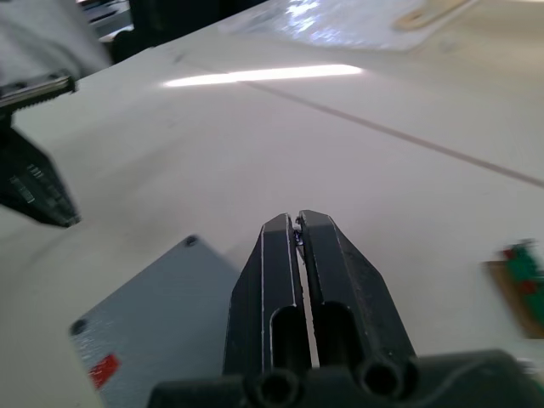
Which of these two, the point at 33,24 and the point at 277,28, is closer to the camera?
the point at 277,28

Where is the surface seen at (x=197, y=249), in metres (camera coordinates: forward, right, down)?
(0.156, -0.036, 0.021)

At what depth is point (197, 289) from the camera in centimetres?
13.9

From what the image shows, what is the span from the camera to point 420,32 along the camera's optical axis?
0.469 metres

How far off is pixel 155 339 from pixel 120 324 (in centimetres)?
1.8

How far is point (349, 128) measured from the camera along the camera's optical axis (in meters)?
0.321

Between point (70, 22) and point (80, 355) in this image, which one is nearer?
point (80, 355)

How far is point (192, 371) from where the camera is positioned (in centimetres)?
11.4

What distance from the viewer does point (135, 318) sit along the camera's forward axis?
132 mm

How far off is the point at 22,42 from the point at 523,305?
3.420 feet

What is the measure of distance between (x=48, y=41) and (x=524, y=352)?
1040 mm

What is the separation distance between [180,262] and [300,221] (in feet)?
0.263

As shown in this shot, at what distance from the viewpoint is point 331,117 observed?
342 millimetres

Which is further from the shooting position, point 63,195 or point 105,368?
point 63,195

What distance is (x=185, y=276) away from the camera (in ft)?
0.474

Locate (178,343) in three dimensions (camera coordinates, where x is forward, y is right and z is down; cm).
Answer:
(12.2, -3.6, 5.1)

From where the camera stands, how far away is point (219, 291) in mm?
137

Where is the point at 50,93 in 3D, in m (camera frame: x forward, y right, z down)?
(0.189, -0.130, -0.065)

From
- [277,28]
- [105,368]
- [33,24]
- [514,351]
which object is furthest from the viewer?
[33,24]

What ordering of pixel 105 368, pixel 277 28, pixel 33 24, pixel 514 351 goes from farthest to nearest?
pixel 33 24, pixel 277 28, pixel 514 351, pixel 105 368

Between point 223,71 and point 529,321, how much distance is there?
46.1 cm

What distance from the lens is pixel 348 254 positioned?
0.242 ft
